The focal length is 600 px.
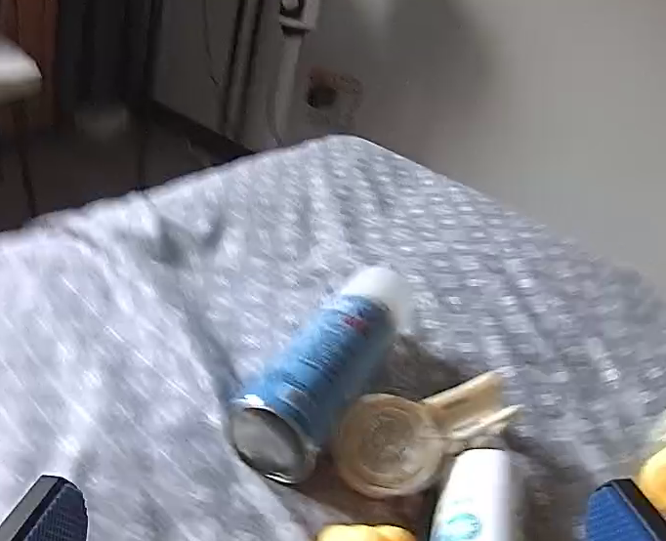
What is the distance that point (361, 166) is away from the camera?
2.268 feet

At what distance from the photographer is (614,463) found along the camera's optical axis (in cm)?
36.4

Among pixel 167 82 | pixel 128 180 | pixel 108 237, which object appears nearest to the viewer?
pixel 108 237

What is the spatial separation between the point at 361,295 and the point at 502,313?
0.509 feet

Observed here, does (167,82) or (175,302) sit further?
(167,82)

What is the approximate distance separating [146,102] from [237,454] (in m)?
1.67

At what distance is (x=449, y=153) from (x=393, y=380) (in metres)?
0.98

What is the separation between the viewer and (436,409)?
0.32 m

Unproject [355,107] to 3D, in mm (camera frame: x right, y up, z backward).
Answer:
(55, 389, -1399)

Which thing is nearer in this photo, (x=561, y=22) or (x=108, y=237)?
(x=108, y=237)

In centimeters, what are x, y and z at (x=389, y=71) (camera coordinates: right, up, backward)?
(12.8, 45.5, -131.8)

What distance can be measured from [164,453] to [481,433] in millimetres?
173

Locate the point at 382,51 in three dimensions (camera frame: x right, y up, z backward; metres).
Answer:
(0.113, 0.505, -1.316)

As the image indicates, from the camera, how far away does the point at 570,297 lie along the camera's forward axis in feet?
1.69

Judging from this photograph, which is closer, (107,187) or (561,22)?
(561,22)

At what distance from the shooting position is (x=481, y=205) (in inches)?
25.11

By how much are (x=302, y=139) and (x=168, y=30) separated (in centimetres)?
61.0

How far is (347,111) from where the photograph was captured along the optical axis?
4.649 ft

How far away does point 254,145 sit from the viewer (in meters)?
1.54

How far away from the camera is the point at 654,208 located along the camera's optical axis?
1043 millimetres

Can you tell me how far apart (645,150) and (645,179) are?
0.06 m

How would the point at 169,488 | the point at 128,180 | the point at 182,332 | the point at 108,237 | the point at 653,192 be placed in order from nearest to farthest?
the point at 169,488, the point at 182,332, the point at 108,237, the point at 653,192, the point at 128,180

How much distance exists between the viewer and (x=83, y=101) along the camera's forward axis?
169.3cm
